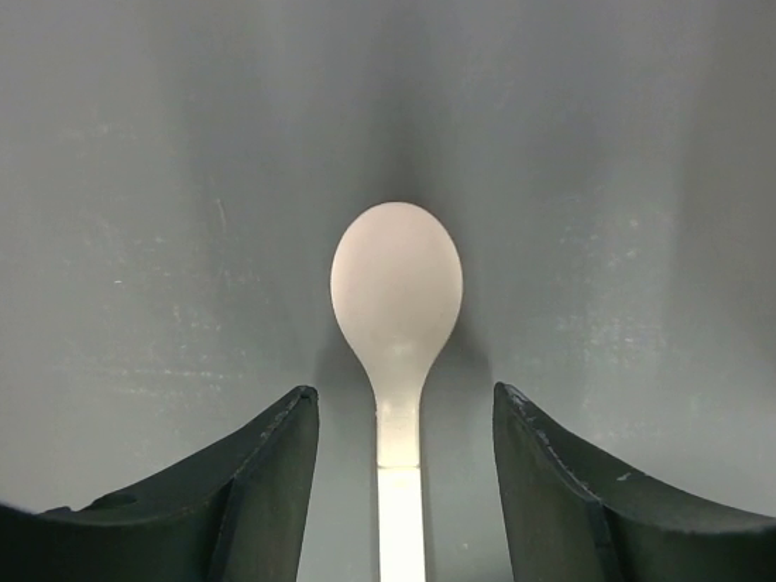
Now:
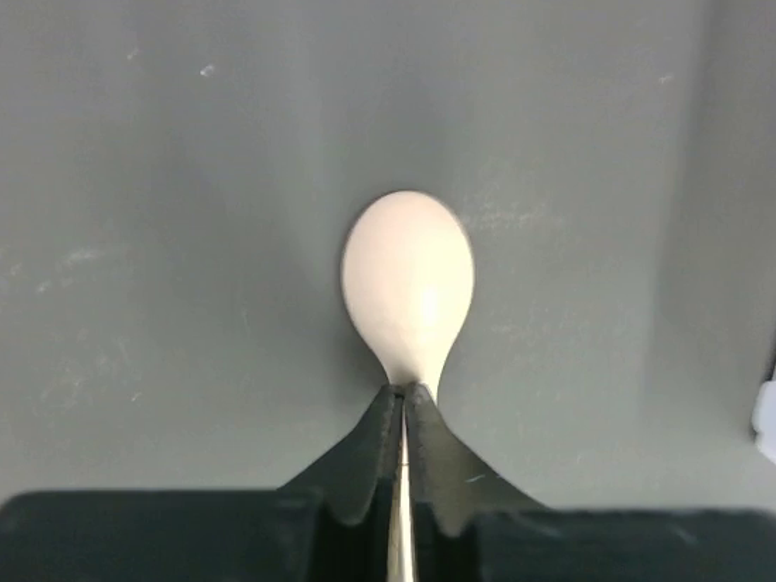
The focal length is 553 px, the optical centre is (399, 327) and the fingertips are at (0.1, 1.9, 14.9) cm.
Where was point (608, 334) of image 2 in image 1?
[621, 258]
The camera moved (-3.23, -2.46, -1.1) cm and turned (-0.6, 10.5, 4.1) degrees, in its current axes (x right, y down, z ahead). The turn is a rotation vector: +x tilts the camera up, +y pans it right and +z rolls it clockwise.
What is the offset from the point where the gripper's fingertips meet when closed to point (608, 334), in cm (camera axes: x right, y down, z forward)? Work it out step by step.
Match in image 1: (621, 258)
Lens distortion: small
Without the rotation = (621, 258) rotated by (0.6, -10.5, -4.1) degrees = (505, 245)
Parallax in x = 505 - 608 = -103 px
Pixels from centre = 505 - 399 = 106 px
Depth = (focal length * move right - pixels from centre * move ahead) / parallax = (553 * (-3.23) - 106 * (-1.1)) / (-103) = (-1786.19 - (-116.6)) / (-103) = -1669.59 / (-103) = 16.2 cm
Right of the camera = (x - centre x) * depth / focal length = (608 - 399) * 16.2 / 553 = 6.1 cm
Down from the camera = (y - centre y) * depth / focal length = (334 - 327) * 16.2 / 553 = 0.2 cm
From the fingertips = (right, down, depth) - fingertips = (6.1, 0.2, 16.2) - (0.1, 1.9, 14.9) = (6.0, -1.7, 1.3) cm
If I closed now, would that point be between the fingertips? no
